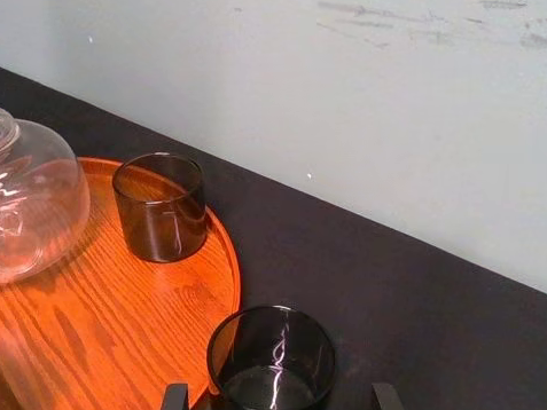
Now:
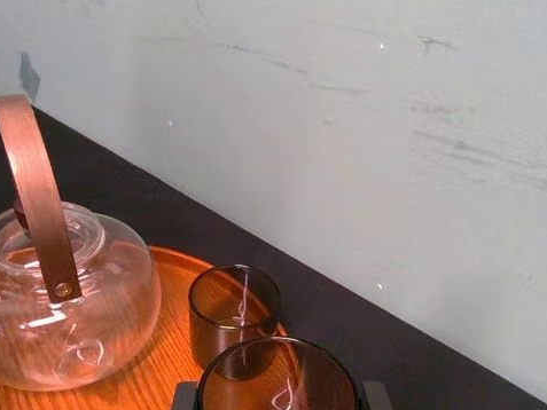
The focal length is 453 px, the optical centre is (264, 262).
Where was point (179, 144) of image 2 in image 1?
[101, 61]
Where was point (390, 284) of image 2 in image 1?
[317, 170]
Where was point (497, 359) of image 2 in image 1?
[418, 225]
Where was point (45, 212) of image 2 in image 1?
out of view
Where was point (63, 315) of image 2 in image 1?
out of view
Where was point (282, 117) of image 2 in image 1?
[195, 11]
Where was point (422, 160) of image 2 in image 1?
[329, 33]
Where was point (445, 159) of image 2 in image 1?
[349, 28]
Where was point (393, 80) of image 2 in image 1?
out of view
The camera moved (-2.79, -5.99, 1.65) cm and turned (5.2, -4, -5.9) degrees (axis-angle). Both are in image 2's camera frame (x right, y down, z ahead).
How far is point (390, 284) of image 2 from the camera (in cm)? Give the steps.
Match in image 1: (317, 170)
Lens distortion: small
Corrected for the turn = (317, 170) rotated by (-5.2, 4, 5.9) degrees = (355, 219)
Shift in y = 219 - 284 = -65 px
Pixels from centre = 219 - 262 = -43 px
Depth = (focal length * move down - pixels from centre * move ahead) / shift = (453 * (-5.99) - (-43) * 1.65) / (-65) = (-2713.47 - (-70.95)) / (-65) = -2642.52 / (-65) = 40.7 cm
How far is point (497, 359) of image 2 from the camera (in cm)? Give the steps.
Match in image 1: (418, 225)
Lens distortion: small
Corrected for the turn = (418, 225) rotated by (-5.2, 4, 5.9) degrees = (455, 284)
Shift in y = 284 - 359 = -75 px
Pixels from centre = 284 - 262 = 22 px
Depth = (focal length * move down - pixels from centre * move ahead) / shift = (453 * (-5.99) - 22 * 1.65) / (-75) = (-2713.47 - 36.3) / (-75) = -2749.77 / (-75) = 36.7 cm
